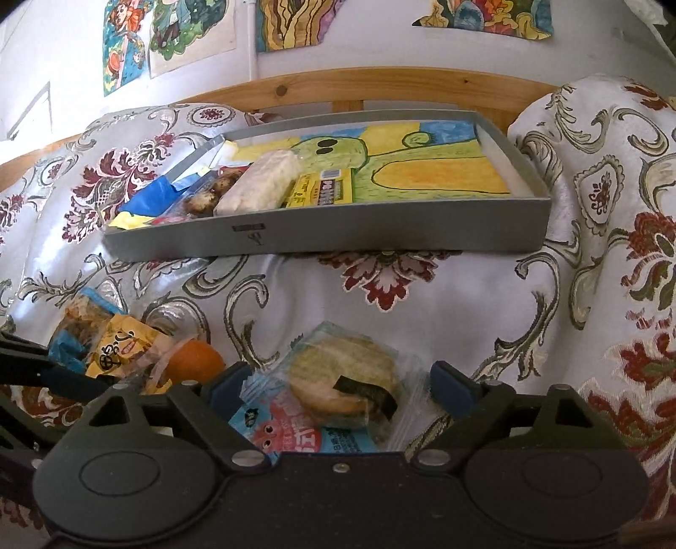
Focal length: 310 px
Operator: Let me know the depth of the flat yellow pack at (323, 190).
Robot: ~23.1 cm
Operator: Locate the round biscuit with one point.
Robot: (328, 367)
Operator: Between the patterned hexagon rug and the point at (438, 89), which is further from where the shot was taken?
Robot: patterned hexagon rug not found
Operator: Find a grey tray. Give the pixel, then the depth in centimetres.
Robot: (380, 236), 17.8 cm
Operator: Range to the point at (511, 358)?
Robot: ~14.1 cm
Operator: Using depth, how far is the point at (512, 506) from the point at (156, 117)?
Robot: ~53.0 cm
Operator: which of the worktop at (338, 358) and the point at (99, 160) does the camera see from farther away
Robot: no worktop visible
